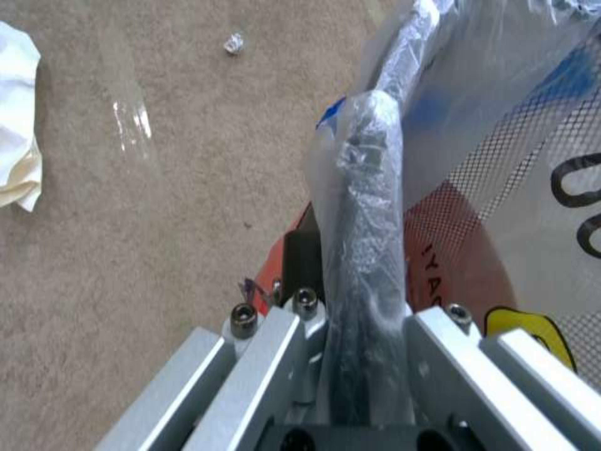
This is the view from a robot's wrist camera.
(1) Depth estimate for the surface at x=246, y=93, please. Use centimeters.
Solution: Roughly 52.6cm.
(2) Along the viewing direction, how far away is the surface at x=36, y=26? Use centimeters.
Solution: I'd estimate 44.9cm.
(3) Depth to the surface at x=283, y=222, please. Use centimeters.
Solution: Depth: 47.1cm.
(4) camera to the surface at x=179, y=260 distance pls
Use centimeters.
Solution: Roughly 40.8cm from the viewpoint.
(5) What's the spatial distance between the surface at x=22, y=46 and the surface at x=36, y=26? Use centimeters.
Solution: Just about 6.5cm.
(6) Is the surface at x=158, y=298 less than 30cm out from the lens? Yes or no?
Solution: no
